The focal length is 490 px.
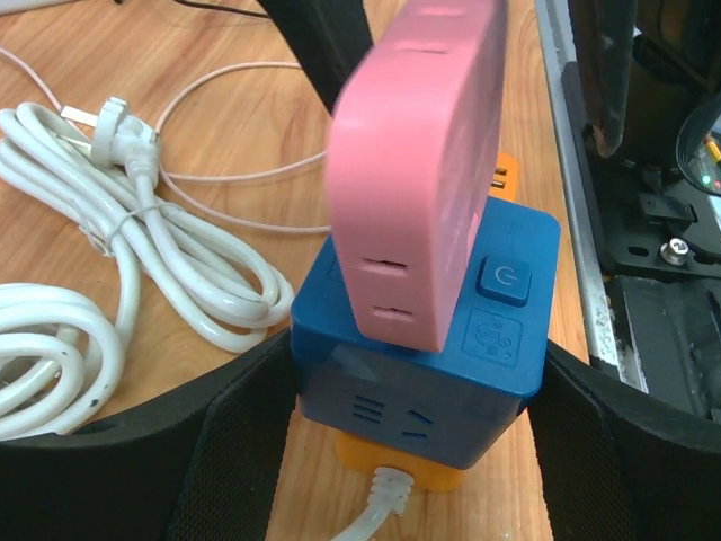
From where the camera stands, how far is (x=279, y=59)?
1.145ft

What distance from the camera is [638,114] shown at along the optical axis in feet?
0.810

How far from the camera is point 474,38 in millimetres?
75

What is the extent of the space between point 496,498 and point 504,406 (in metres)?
0.087

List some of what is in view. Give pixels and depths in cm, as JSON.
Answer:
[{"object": "blue socket cube", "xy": [434, 384], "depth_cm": 10.7}]

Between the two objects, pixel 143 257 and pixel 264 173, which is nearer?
pixel 143 257

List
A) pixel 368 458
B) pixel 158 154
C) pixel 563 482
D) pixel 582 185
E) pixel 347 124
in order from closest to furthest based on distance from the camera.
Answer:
pixel 347 124 < pixel 563 482 < pixel 368 458 < pixel 158 154 < pixel 582 185

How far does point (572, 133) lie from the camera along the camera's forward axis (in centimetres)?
31.1

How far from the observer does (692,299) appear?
0.740ft

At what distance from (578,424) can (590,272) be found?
17.0 centimetres

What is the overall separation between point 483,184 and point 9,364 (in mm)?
163

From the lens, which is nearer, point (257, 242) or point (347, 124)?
point (347, 124)

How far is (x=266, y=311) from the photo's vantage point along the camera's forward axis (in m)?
0.184

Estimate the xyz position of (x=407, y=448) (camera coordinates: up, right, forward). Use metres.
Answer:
(-0.051, 0.014, 0.140)

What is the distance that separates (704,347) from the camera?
20.9cm

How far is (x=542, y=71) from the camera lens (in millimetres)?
357

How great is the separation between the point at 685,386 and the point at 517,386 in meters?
0.151

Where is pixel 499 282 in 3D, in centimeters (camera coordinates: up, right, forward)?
(-0.3, 3.3, 11.2)
